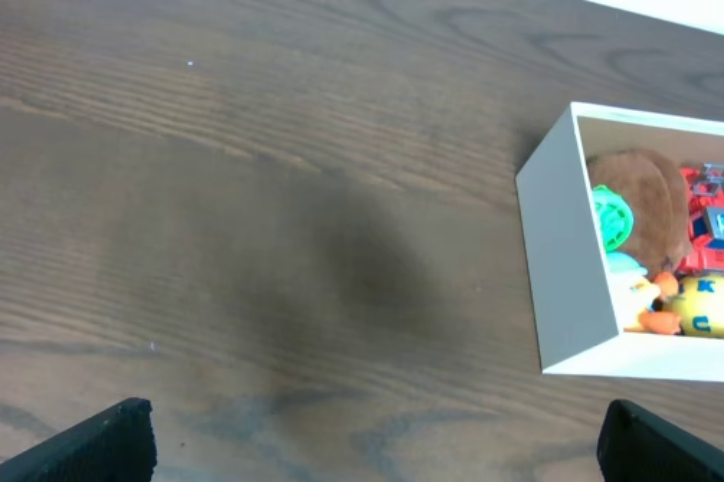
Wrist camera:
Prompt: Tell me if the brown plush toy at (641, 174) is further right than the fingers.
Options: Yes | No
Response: Yes

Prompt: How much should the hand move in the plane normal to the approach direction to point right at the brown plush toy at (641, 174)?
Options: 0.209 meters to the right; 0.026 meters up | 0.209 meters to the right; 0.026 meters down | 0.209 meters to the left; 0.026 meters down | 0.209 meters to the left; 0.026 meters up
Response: 0.209 meters to the right; 0.026 meters down

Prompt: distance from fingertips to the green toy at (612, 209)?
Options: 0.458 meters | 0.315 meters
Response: 0.315 meters

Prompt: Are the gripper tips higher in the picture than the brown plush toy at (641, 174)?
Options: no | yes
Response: no

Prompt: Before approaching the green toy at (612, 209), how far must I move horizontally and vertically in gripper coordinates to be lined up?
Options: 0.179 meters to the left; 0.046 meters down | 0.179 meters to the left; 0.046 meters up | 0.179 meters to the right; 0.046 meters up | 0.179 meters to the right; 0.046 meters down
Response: 0.179 meters to the right; 0.046 meters down

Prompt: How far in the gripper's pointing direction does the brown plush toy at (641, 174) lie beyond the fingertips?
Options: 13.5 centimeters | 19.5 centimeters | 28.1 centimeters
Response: 28.1 centimeters

